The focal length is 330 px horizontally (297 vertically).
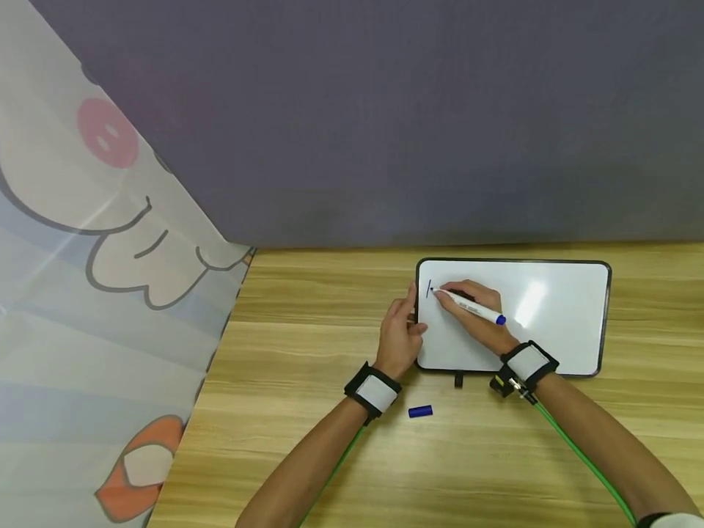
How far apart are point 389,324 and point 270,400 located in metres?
0.26

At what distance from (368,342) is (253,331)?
0.22 meters

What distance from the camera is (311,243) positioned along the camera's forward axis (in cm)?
72.0

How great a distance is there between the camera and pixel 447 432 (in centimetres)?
49.8

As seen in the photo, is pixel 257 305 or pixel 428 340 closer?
pixel 428 340

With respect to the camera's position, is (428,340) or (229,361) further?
(229,361)

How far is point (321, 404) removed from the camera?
560 millimetres

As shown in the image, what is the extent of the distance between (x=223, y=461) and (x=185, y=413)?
4.18 inches

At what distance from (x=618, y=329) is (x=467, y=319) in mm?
322

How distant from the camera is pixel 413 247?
680 millimetres

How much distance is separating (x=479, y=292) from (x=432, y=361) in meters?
0.16

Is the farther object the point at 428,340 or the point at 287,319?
the point at 287,319

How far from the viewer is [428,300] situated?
1.731 feet

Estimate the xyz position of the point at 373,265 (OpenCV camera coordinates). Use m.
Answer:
(0.045, 0.003, 0.683)

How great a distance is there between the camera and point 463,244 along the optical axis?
0.67 m

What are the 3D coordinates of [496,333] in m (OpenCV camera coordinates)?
(0.202, 0.108, 0.440)

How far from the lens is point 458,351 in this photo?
1.703 feet

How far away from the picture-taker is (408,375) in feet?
1.77

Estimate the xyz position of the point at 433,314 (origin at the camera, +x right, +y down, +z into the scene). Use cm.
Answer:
(13.2, 9.1, 52.4)

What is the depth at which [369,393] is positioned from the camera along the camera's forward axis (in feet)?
1.41

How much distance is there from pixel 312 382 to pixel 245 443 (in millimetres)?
136
